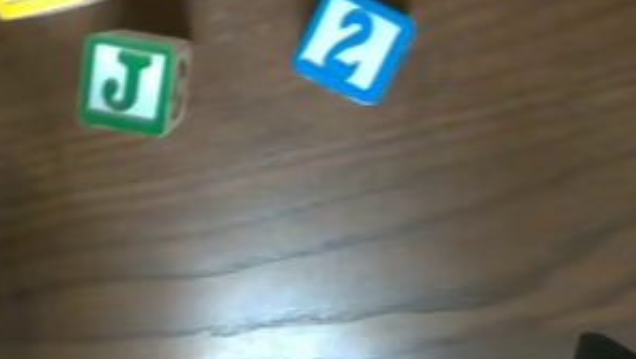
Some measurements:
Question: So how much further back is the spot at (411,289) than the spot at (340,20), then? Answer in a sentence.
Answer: The front-to-back separation from the spot at (340,20) back to the spot at (411,289) is 5.5 cm.

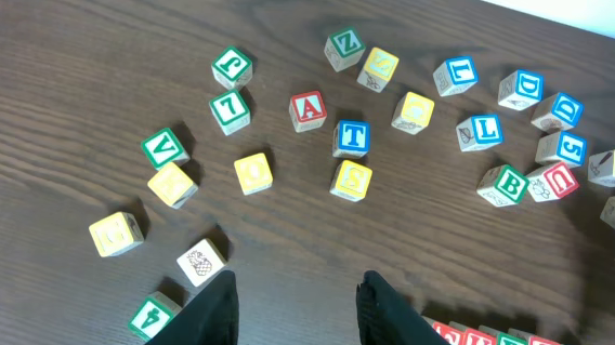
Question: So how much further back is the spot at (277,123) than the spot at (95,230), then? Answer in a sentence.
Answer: The front-to-back separation from the spot at (95,230) back to the spot at (277,123) is 7.2 cm.

